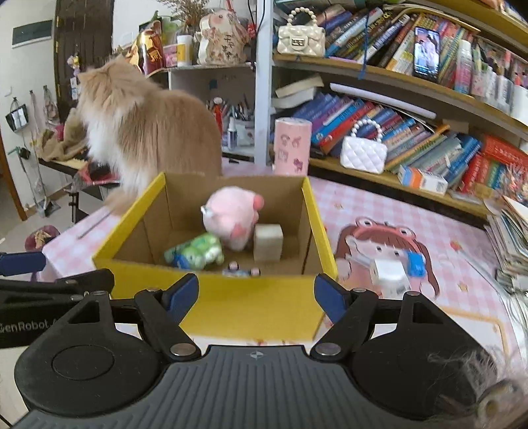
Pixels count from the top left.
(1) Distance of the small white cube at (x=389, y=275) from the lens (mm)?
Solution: 323 mm
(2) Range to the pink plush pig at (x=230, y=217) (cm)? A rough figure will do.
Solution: 33 cm
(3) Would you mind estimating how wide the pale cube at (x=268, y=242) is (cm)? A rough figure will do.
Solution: 4 cm
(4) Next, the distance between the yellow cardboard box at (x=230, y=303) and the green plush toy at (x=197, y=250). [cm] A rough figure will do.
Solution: 14 cm
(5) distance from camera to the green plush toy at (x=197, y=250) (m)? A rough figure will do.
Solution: 0.34 m
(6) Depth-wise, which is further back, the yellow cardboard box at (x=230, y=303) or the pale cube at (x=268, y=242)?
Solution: the pale cube
